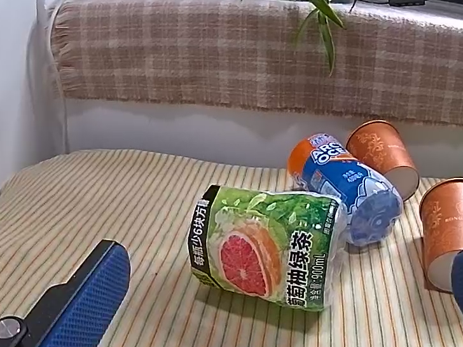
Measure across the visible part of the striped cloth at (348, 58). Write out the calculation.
Physical size ≈ 13.3 cm
Endpoints: (344, 116), (352, 10)
Size in pixels = √((352 - 344)² + (116 - 10)²) = 106 px
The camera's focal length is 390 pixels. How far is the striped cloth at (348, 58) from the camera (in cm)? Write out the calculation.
Depth = focal length × physical size / size in pixels = 390 × 13.3 / 106 = 48.9 cm
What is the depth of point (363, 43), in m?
0.459
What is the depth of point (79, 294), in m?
0.076
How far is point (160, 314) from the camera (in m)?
0.250
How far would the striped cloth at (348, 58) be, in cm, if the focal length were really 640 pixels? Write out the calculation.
Depth = focal length × physical size / size in pixels = 640 × 13.3 / 106 = 80.3 cm
